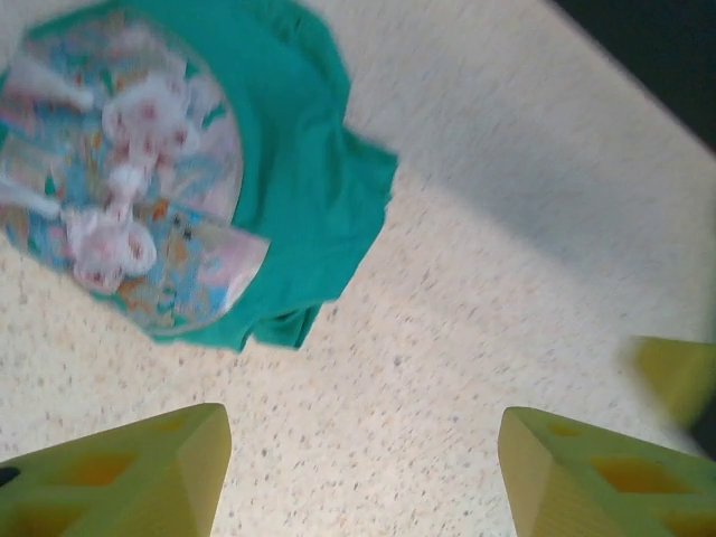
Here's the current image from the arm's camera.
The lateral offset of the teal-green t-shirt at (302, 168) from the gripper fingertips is 3.3 centimeters to the left.
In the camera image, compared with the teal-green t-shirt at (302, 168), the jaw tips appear lower.
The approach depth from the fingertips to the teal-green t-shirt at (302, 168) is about 15.7 centimeters.
